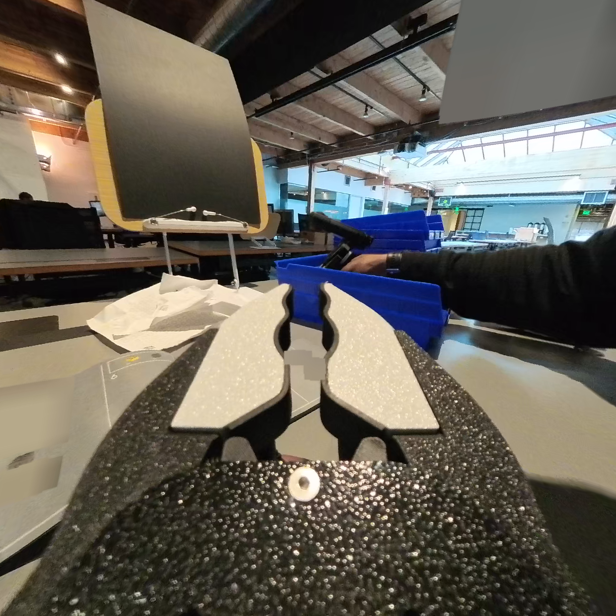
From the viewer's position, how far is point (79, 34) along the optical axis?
363.9 centimetres

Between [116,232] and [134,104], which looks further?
[116,232]

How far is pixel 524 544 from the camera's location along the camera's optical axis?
0.147ft

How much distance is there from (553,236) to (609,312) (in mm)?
5763

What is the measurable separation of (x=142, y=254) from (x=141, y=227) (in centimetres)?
146.6

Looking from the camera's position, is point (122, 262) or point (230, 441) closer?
point (230, 441)

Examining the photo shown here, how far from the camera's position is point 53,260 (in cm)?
137.6

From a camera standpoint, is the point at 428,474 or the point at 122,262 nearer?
the point at 428,474

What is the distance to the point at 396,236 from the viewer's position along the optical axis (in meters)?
0.72

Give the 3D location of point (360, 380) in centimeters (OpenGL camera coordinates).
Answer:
(1.5, -2.1, -7.5)

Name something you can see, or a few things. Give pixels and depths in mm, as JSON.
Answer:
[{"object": "wooden-backed holder", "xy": [173, 133], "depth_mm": 536}, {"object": "table", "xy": [500, 383], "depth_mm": 312}]

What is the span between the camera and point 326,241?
284.5 cm

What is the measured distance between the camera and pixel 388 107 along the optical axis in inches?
193.30

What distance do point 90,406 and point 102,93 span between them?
0.58m

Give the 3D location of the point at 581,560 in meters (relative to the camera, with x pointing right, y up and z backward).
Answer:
(0.153, -0.141, -0.144)

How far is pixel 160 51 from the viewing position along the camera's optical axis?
0.55 metres

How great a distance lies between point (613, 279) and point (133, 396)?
0.50 m

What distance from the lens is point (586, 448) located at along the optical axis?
222mm
